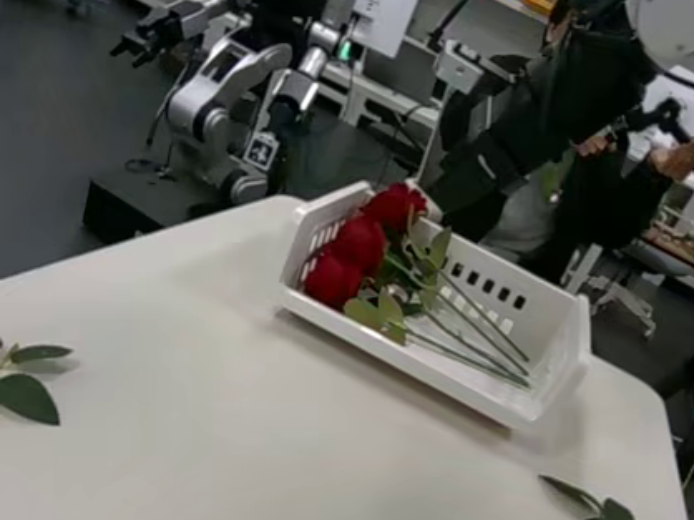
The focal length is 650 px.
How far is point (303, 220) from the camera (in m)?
0.744
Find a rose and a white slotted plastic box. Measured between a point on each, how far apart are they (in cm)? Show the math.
Rose: at (397, 206), depth ≈ 86.4 cm
White slotted plastic box: at (560, 321), depth ≈ 91.2 cm
Gap across the image ≈ 27.3 cm
Depth gap = 91.2 − 86.4 = 4.8 cm
Distance = √(gap across the image² + depth gap²) = √(27.3² + 4.8²) = 27.7 cm
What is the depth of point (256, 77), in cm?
214.2
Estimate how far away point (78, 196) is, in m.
2.572
